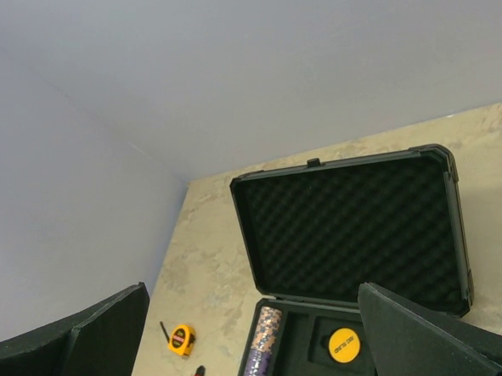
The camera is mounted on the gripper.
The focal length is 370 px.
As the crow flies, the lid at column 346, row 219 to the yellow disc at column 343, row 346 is 7 in.
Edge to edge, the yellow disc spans 2 in.
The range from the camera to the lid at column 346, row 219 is 21 in.
